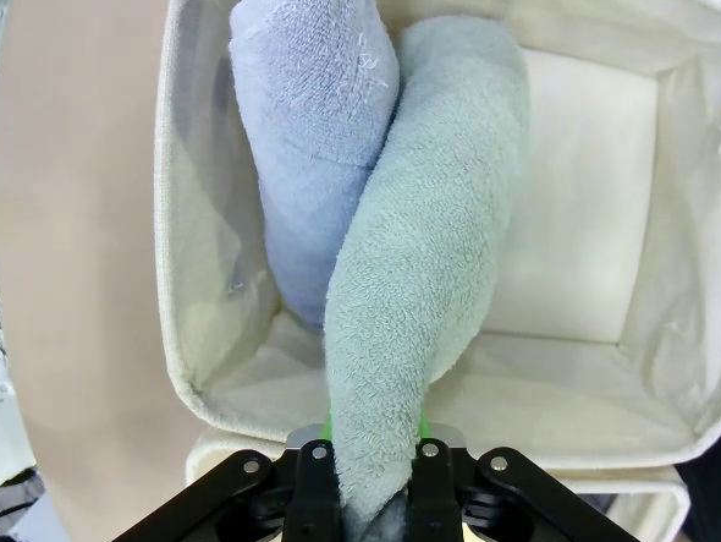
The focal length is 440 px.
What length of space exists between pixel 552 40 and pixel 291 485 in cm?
27.3

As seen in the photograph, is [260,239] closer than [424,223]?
No

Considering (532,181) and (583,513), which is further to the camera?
(532,181)

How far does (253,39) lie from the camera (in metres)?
0.140

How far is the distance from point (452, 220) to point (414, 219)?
0.041 ft

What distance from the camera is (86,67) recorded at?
0.979 feet

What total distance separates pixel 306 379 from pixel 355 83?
0.486ft

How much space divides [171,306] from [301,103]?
0.101m

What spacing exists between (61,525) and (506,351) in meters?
0.652

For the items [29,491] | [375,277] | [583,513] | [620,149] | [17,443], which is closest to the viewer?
[583,513]

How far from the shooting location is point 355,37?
0.145 m

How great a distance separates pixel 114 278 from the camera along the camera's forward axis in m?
0.341

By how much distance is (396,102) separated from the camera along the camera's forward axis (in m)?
0.182

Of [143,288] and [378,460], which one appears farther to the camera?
[143,288]

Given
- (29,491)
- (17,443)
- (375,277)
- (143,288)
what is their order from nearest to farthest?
1. (375,277)
2. (143,288)
3. (17,443)
4. (29,491)

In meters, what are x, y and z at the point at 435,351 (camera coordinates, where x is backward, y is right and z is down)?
(-0.123, 0.021, 0.023)

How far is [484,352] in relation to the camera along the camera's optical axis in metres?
0.278

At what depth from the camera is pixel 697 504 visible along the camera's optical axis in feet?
0.875

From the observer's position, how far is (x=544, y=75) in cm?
25.6

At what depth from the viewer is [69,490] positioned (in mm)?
435

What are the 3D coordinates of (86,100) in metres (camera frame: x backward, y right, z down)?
(-0.305, -0.231, -0.144)

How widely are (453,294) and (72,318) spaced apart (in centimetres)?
38.1

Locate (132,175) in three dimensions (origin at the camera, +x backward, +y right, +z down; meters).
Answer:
(-0.316, -0.181, -0.076)
